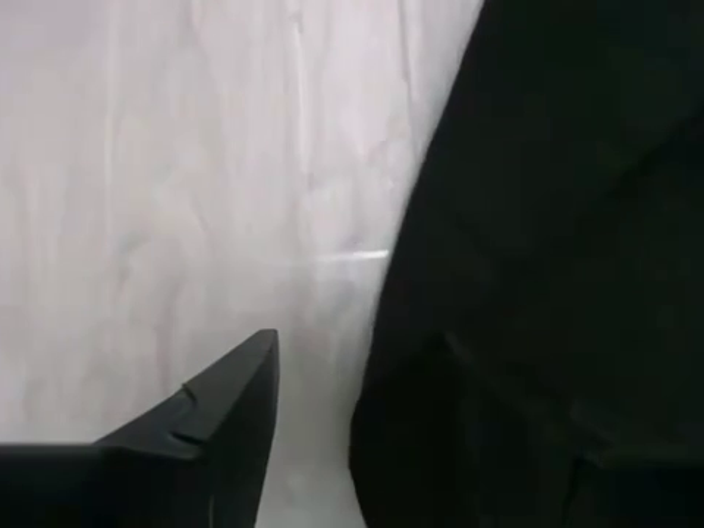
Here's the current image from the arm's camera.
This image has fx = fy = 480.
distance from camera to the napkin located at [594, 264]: 5.2 in
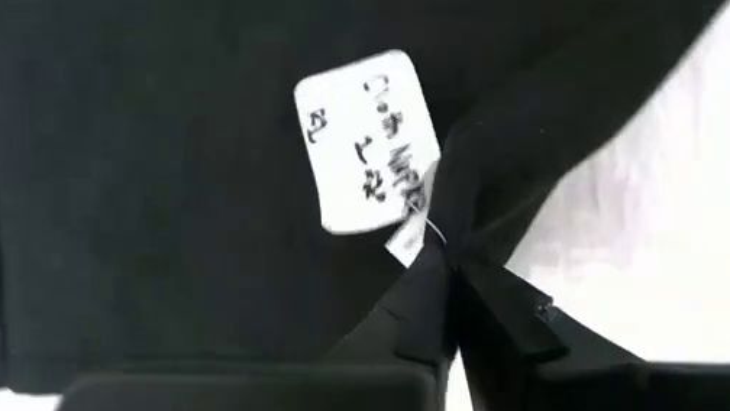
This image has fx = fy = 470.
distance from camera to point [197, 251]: 6.4 in
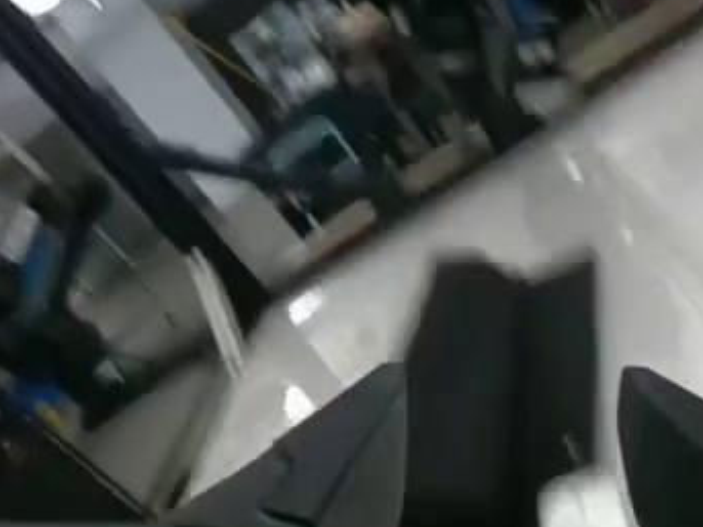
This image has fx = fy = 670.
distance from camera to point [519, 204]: 23.6 in
